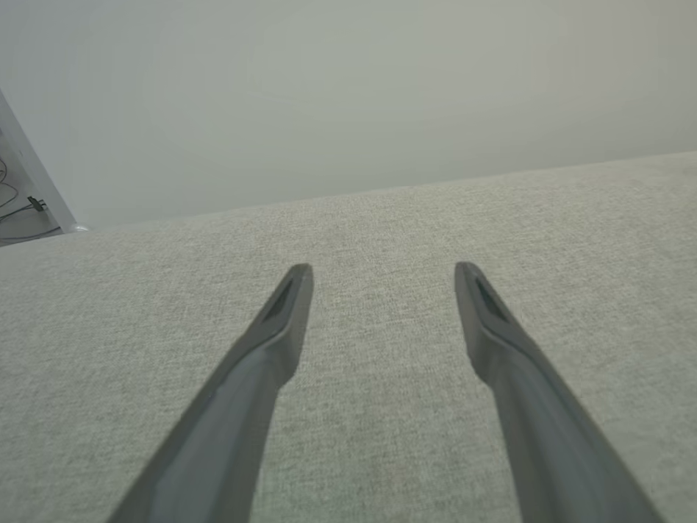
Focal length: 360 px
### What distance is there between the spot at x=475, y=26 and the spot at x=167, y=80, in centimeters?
37.7

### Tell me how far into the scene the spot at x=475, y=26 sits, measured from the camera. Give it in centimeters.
40.9

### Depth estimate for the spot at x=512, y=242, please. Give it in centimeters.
20.1

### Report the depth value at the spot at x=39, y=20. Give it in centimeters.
39.1

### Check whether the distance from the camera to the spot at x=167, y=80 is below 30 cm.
no

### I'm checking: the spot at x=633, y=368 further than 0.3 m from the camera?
no

